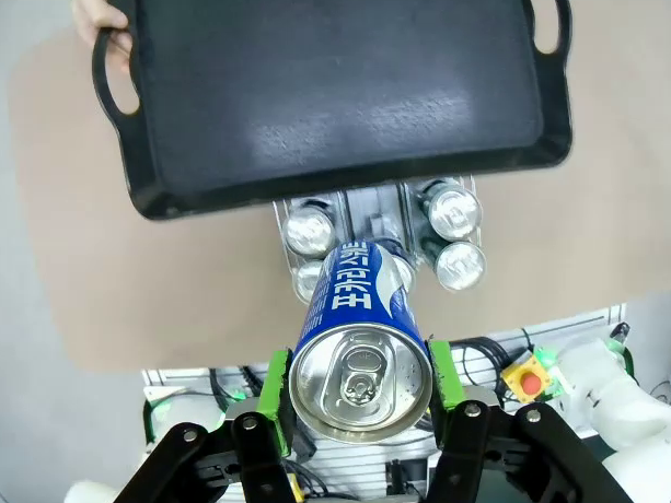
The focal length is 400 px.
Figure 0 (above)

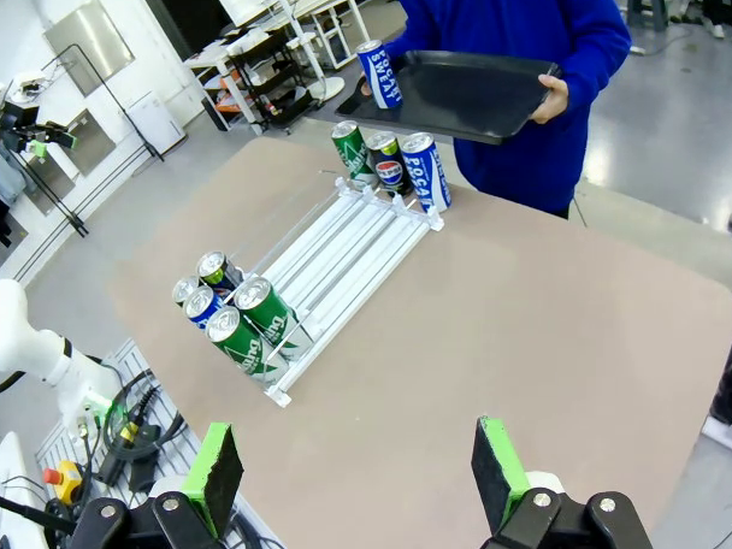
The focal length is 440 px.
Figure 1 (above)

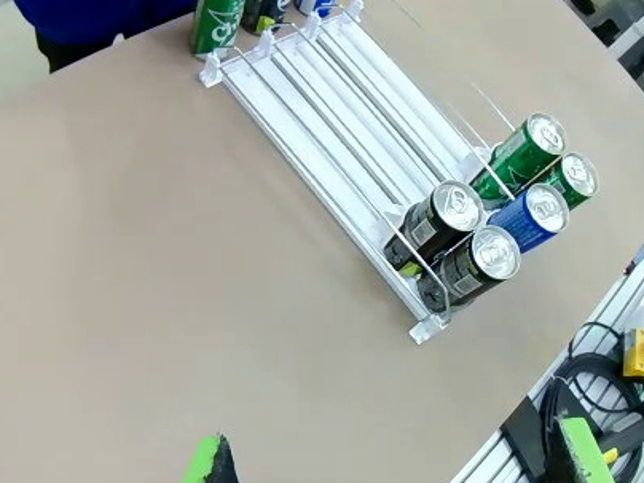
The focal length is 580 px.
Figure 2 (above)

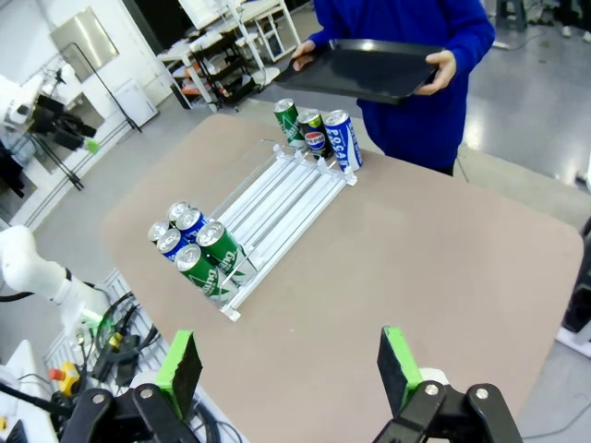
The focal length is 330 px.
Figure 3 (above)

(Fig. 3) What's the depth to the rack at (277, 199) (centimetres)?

About 73.0 centimeters.

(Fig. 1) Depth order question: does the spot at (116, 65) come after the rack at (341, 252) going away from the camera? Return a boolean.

True

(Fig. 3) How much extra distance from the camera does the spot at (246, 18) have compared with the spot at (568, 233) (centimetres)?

About 232.3 centimeters.

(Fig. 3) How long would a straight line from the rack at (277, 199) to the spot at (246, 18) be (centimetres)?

About 286.8 centimeters.

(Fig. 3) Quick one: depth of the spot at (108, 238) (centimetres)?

About 91.9 centimeters.

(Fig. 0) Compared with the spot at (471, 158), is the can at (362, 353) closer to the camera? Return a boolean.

True

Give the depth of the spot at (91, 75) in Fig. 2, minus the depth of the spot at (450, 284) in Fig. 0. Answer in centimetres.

19.7 centimeters.

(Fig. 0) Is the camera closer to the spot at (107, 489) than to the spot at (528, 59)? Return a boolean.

False

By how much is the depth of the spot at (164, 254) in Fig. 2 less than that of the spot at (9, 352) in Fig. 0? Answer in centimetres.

119.7 centimeters.

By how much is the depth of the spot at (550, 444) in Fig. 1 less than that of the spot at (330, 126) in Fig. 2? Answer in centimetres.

21.7 centimeters.

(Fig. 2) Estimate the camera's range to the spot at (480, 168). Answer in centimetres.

About 68.5 centimeters.

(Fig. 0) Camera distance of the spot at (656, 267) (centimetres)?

About 50.6 centimeters.

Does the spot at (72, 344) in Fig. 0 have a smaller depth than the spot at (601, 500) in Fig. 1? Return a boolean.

False

